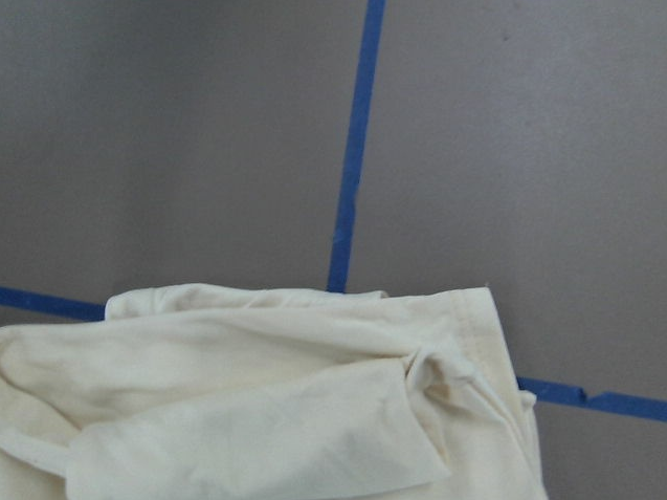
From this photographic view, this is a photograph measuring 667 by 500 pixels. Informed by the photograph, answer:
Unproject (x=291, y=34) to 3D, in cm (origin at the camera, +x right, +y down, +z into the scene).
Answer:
(-2.4, -12.5, 28.0)

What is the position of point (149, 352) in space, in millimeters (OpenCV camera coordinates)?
(-91, 51, 239)

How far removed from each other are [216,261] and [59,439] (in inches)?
4.50

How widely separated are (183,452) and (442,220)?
16.9 centimetres

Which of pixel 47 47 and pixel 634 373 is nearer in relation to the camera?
pixel 634 373

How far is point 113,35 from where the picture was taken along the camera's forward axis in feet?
0.95

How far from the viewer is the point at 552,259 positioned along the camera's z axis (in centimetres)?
24.9

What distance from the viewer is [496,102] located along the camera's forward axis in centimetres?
26.4

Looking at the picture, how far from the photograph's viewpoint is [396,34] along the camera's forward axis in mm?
275

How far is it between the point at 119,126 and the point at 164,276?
0.09 m

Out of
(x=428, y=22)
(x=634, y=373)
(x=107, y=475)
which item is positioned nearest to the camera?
(x=107, y=475)

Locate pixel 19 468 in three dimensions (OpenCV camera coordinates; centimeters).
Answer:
(-15.1, 10.5, 23.2)

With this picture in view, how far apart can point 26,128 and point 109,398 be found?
0.17 m

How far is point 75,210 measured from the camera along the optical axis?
0.897 ft

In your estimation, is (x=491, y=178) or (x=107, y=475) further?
(x=491, y=178)

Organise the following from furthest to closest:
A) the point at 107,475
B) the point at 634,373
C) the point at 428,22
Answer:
the point at 428,22 → the point at 634,373 → the point at 107,475

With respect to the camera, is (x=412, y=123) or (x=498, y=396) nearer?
(x=498, y=396)

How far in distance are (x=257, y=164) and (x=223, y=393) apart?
0.12 meters

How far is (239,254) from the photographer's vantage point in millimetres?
262

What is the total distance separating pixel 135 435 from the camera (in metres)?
0.22

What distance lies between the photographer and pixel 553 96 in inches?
10.31

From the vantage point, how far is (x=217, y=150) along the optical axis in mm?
272

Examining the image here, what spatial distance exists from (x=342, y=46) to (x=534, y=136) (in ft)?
0.39
